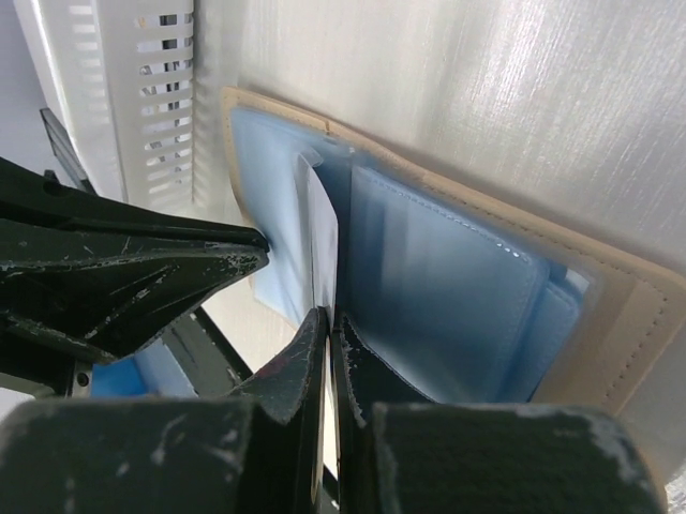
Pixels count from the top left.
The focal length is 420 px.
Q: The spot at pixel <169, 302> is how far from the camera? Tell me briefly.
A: Roughly 7.2 in.
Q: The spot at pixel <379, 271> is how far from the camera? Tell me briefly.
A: Roughly 5.5 in.
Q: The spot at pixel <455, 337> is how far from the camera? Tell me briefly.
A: Roughly 4.8 in.
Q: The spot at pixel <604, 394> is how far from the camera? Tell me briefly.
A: Roughly 3.6 in.
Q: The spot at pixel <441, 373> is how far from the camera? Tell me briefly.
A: Roughly 5.2 in.
